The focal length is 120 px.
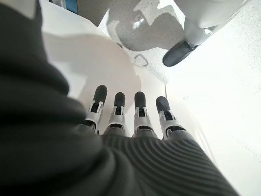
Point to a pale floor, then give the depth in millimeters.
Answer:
(220, 81), 480 millimeters

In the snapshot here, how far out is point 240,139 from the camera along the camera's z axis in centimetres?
50.6

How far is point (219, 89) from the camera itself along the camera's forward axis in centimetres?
48.8

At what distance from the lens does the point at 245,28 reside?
0.407m

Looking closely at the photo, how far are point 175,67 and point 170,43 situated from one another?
0.096m

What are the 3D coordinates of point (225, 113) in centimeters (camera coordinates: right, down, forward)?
(44.0, 6.3, 50.5)

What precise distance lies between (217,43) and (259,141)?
0.439 meters

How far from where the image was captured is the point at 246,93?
0.466 meters

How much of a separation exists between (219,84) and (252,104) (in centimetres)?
14.7

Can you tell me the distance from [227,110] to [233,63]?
7.46 inches

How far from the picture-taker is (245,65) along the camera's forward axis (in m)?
0.441

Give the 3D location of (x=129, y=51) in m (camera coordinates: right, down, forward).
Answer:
(0.043, -0.210, 0.540)

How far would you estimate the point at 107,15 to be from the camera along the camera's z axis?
0.517 metres

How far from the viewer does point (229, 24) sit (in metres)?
0.419

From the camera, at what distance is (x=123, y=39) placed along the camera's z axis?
1.733 ft
